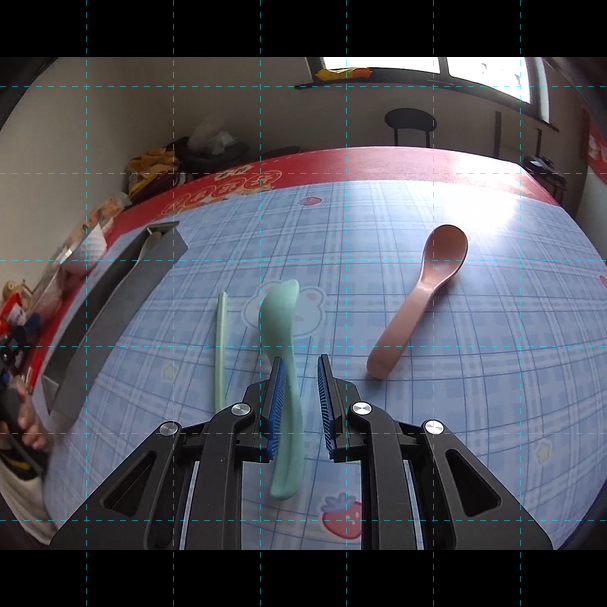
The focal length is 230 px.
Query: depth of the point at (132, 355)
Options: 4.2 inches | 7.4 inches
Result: 7.4 inches
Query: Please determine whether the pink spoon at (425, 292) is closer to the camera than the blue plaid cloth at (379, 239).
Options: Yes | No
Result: Yes
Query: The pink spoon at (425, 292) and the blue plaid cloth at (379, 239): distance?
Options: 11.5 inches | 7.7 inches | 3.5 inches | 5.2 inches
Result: 3.5 inches
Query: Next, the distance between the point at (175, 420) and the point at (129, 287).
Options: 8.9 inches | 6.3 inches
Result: 6.3 inches
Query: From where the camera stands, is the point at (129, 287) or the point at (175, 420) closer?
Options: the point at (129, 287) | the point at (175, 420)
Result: the point at (175, 420)
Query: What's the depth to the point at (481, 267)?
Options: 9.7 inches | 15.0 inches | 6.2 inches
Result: 6.2 inches
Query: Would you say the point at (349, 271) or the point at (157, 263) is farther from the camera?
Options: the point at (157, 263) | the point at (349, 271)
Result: the point at (157, 263)
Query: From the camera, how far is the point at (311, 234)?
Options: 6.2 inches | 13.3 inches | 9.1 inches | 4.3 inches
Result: 9.1 inches
